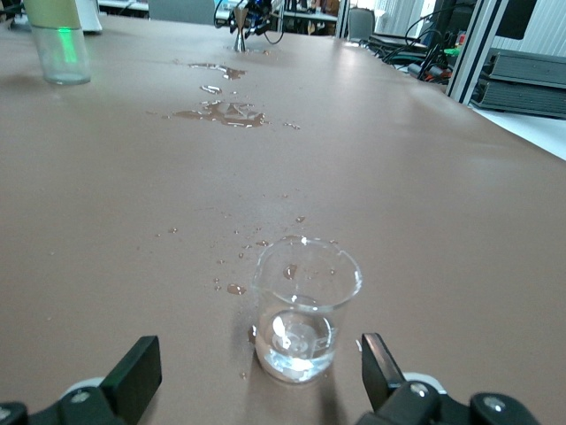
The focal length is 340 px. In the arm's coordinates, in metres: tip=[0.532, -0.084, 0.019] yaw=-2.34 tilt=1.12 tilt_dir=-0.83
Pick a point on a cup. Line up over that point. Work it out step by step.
Cup: at (305, 282)
Going straight down, the gripper lands at: (257, 379)
Offset right in the image ≈ 0.031 m
Offset up in the image ≈ 0.073 m
Image right, in the arm's axes = (cos(yaw), sin(yaw)) = (cos(-2.34), sin(-2.34)) = (-0.696, -0.718)
Image up, in the arm's axes = (-sin(yaw), cos(yaw)) = (0.718, -0.696)
Move = offset right * image right + offset up * image up = 0.031 * (-0.696, -0.718) + 0.073 * (0.718, -0.696) = (0.031, -0.073) m
Target = tip + move = (0.532, -0.084) + (0.031, -0.073) = (0.563, -0.157) m
Length of the move = sqrt(0.031^2 + (-0.073)^2) = 0.079 m
Lined up already (within 0.02 m)? 0.079 >= 0.02, so no
